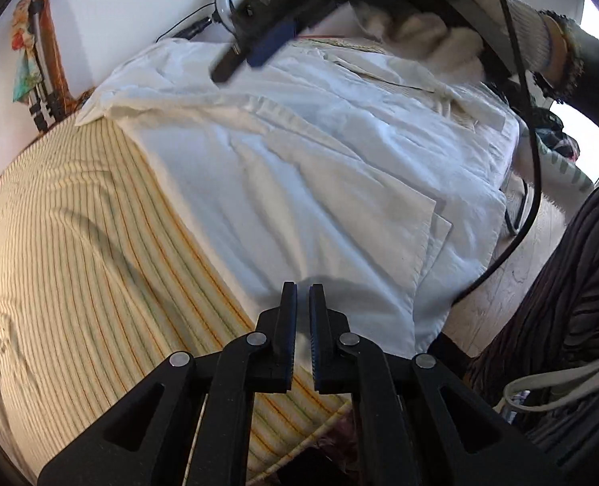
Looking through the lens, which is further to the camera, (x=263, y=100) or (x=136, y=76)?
(x=136, y=76)

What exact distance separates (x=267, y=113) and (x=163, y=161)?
104 mm

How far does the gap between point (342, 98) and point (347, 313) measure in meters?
0.242

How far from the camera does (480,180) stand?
16.8 centimetres

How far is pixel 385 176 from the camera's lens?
15.9 centimetres

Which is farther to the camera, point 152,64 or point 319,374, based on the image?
point 152,64

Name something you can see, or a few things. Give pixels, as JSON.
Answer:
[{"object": "glove", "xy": [439, 27]}, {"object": "striped bedsheet", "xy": [80, 257]}]

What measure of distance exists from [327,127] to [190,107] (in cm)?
14.1

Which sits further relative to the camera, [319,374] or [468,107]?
[468,107]

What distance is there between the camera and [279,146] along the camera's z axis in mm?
180

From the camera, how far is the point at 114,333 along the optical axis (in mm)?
108

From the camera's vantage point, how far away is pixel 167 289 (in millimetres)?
127

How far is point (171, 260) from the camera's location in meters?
0.136

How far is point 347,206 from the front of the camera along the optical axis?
15.2 centimetres

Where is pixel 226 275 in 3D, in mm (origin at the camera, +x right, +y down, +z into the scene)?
(-40, 18, 131)

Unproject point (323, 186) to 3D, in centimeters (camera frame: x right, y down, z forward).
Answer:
(1.6, -3.8, 16.0)

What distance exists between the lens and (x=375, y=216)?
14.7cm

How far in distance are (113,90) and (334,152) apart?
35.2 centimetres
